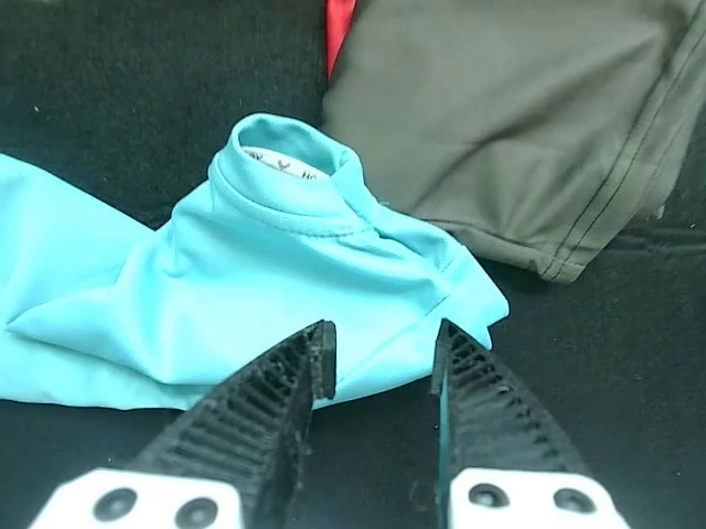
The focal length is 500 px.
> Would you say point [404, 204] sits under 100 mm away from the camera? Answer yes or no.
no
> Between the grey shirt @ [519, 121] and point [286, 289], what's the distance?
roughly 129 mm
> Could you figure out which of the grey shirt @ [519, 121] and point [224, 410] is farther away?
the grey shirt @ [519, 121]
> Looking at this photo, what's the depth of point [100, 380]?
roughly 246 mm
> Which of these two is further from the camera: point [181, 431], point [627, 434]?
point [627, 434]
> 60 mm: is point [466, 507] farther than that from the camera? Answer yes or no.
yes
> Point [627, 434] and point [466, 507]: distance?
roughly 262 mm
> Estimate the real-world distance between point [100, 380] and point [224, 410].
roughly 180 mm
